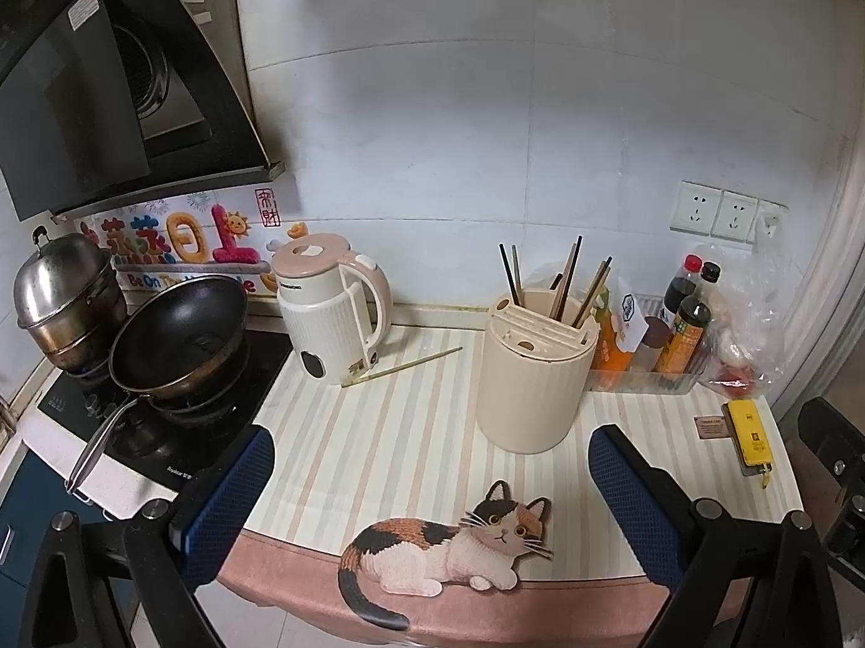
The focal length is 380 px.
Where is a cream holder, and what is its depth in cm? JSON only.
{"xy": [536, 372], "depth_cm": 42.9}
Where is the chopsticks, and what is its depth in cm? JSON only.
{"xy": [566, 284], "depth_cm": 49.8}
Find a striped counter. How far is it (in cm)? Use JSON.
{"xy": [364, 454], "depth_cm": 55.7}
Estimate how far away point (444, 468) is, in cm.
53.3
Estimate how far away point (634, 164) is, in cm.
51.1
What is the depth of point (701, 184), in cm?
49.8
